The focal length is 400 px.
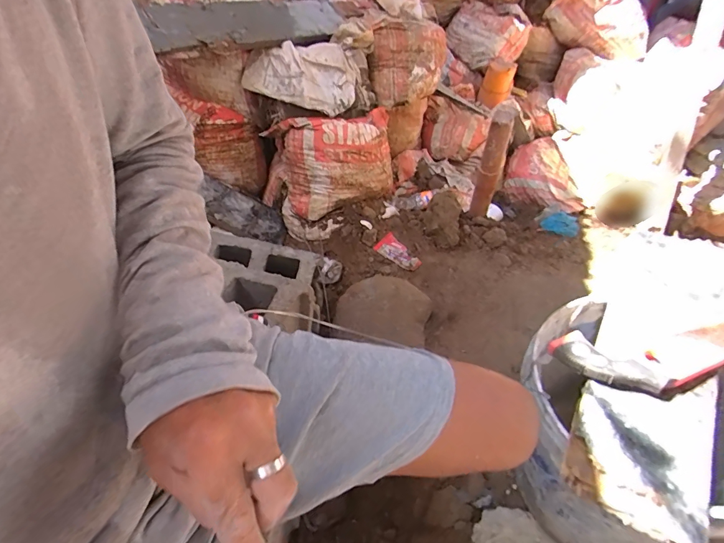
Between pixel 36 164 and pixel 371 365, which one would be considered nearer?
pixel 36 164

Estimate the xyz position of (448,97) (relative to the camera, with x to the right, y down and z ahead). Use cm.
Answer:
(36.6, -73.7, 171.1)

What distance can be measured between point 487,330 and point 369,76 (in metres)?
0.894

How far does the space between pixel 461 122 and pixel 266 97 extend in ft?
2.479

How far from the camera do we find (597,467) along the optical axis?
0.429 m

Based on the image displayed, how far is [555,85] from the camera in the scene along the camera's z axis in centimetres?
201.7

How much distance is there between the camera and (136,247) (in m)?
0.302

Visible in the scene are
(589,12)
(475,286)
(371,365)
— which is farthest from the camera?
(589,12)

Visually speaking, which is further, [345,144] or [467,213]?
[467,213]

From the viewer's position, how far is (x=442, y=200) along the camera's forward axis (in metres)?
1.190

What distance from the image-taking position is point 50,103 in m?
0.196

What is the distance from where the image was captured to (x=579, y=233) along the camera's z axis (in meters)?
1.377

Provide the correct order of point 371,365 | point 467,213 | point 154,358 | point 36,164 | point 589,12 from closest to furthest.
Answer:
point 36,164 < point 154,358 < point 371,365 < point 467,213 < point 589,12

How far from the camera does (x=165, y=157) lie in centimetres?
34.1

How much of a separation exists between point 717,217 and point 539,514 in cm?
125.4

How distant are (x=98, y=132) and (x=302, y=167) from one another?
93.3cm

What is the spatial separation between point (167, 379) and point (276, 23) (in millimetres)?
1236

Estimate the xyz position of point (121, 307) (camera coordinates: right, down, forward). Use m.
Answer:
(-0.168, 0.025, 0.282)

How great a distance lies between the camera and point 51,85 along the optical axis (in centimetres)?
19.7

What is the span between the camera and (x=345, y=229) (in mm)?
1169

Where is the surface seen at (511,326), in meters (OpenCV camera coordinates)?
(0.362, 0.133, 0.978)

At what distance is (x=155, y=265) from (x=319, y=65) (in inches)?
41.46

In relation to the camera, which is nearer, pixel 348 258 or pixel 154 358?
pixel 154 358
